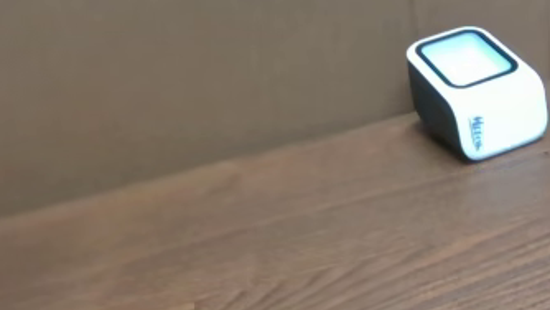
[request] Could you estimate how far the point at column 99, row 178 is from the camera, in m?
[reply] 0.660 m
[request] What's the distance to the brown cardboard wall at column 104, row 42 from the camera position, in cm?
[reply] 59.5 cm
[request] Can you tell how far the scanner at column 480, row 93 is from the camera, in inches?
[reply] 18.3 in
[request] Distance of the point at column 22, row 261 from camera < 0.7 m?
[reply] yes
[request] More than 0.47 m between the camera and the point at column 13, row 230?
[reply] yes
